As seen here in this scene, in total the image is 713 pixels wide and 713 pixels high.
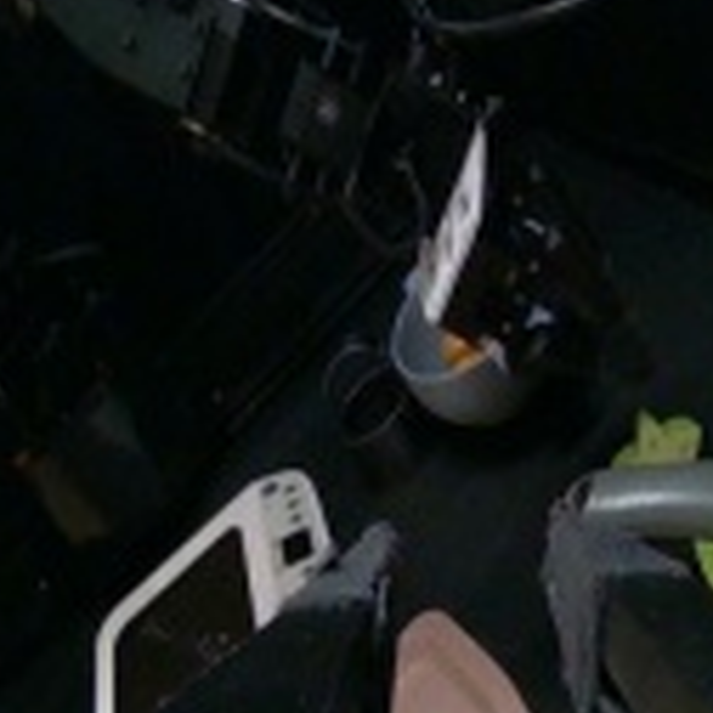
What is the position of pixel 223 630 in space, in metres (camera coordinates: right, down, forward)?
(-0.089, 0.139, 0.602)

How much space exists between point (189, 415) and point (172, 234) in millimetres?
170

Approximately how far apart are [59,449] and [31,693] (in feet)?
0.567

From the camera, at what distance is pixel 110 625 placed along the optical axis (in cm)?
70.0

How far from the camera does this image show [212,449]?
80.9cm

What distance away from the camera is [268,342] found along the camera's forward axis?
87.0 cm

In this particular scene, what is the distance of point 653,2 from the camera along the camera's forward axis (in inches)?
23.71

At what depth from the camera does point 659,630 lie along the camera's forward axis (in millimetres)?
98

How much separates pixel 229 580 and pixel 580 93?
16.08 inches

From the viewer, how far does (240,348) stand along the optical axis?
886 mm

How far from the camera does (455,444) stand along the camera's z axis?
2.067 ft

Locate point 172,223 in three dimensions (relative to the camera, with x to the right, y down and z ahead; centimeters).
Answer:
(-17.8, -9.6, 90.0)

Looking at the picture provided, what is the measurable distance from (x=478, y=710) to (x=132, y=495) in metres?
0.388

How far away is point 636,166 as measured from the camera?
0.695 m

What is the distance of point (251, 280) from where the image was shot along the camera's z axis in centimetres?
92.7

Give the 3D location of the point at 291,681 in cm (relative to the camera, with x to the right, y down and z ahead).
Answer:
(-0.7, 2.6, 9.4)
